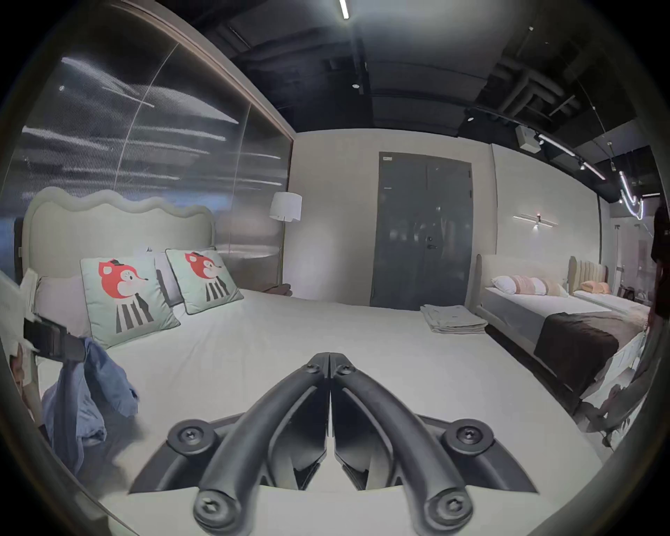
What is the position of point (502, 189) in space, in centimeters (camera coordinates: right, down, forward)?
(257.7, -122.2, 216.7)

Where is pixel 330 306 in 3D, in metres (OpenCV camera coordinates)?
(-0.025, 0.228, 1.176)

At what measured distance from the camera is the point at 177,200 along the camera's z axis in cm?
110.3

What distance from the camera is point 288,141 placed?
2682 millimetres

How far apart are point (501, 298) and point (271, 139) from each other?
353.2 cm

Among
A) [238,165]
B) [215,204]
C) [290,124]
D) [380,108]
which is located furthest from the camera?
[290,124]

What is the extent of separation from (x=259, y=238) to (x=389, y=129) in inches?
98.46

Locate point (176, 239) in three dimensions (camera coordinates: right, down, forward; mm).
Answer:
(-1122, -209, 1103)

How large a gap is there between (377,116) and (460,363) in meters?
3.026

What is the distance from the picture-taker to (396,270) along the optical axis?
8.823ft

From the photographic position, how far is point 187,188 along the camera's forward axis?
118.1cm

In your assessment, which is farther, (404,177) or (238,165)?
(404,177)

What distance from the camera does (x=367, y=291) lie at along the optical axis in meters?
2.799

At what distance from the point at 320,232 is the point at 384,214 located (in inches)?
37.17

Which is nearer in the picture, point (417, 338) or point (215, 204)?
point (417, 338)

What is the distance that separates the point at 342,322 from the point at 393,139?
2817 millimetres

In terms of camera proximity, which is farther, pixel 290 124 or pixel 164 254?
pixel 290 124

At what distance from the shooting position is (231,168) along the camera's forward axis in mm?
1653

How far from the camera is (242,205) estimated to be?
190.8 cm

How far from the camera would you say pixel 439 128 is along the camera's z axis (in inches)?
86.34

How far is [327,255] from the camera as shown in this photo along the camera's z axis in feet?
9.386

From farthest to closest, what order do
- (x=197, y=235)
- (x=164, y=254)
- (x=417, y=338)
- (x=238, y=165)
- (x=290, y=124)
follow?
(x=290, y=124), (x=238, y=165), (x=197, y=235), (x=164, y=254), (x=417, y=338)

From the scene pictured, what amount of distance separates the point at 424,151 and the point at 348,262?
2032 mm
